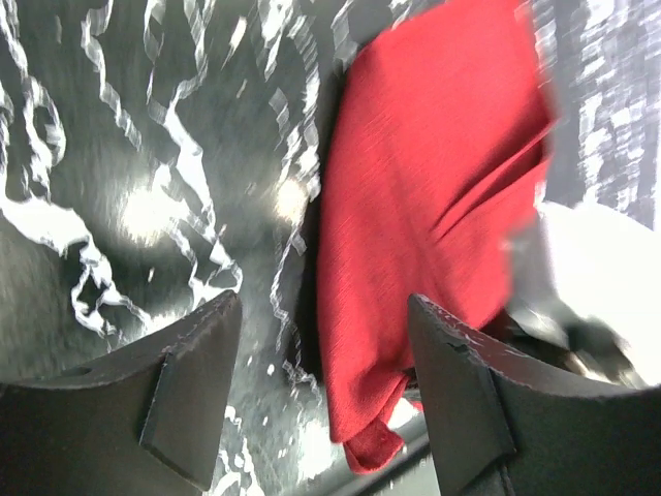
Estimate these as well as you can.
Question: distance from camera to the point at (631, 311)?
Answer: 124 mm

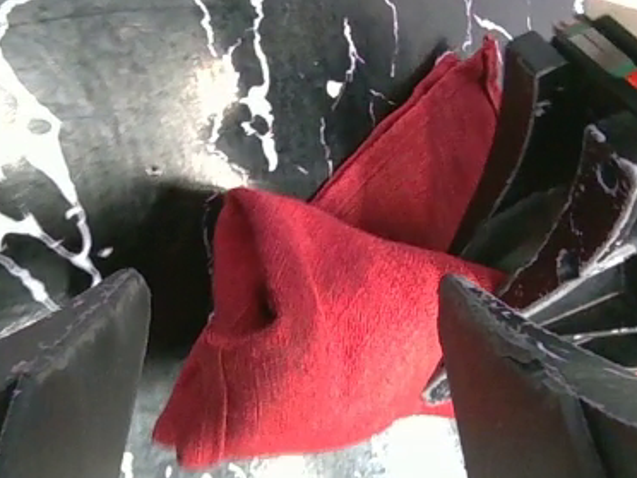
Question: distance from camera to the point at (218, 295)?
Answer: 177 mm

